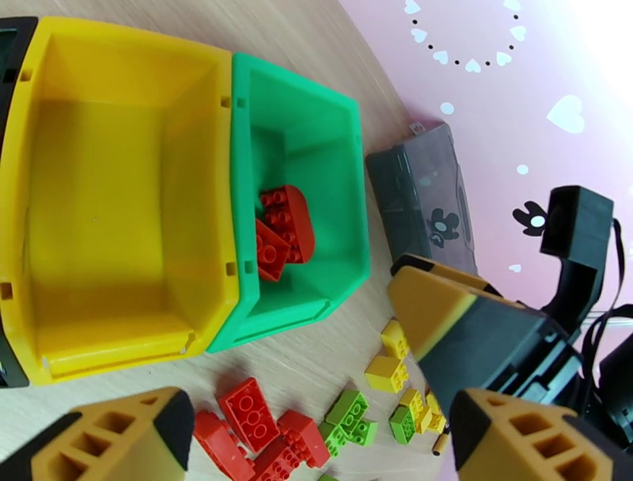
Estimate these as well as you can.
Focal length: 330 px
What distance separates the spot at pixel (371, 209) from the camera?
40.4 cm
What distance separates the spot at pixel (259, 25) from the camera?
27.4 cm
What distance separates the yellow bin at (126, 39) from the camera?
11.5 cm
